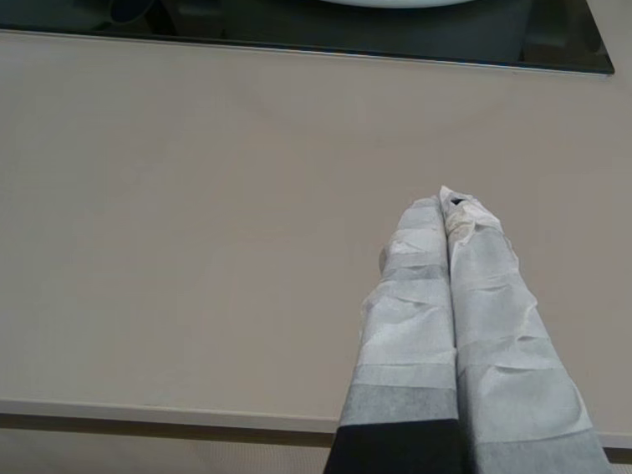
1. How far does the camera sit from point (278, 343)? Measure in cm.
Roughly 25.8 cm.
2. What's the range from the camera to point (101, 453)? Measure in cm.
The depth is 25.3 cm.
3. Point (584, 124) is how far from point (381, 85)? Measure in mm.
~139 mm
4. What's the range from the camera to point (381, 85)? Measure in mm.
Around 367 mm.
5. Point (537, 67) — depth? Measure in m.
Somewhere near 0.367 m.
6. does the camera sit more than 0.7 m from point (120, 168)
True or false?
false
